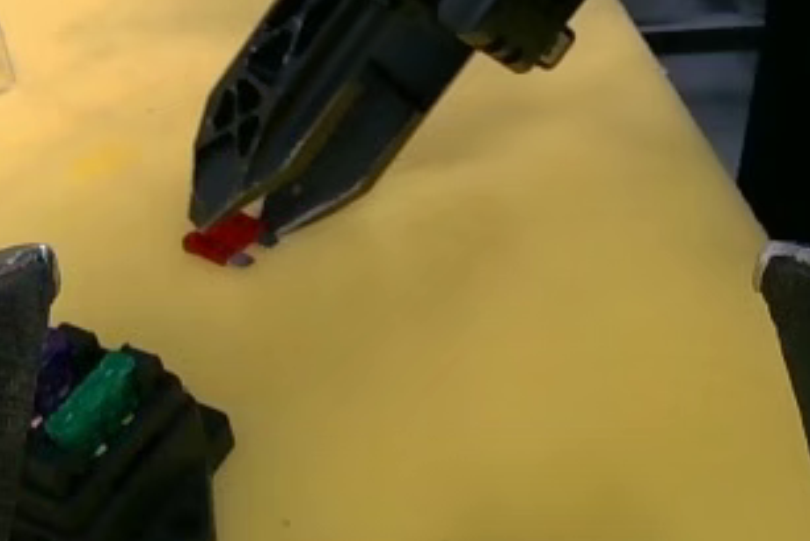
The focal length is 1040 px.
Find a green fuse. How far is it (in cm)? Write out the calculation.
Pixel: (96, 410)
Edges: (61, 445), (133, 372)
Span in pixels = √((133 − 61)² + (445 − 372)²) = 103 px
Real span ≈ 1.5 cm
Distance from the camera = focal length × real span / span in pixels = 1040 × 1.5 / 103 = 15.1 cm
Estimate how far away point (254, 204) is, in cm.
21.6
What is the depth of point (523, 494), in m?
0.178
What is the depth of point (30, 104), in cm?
29.5
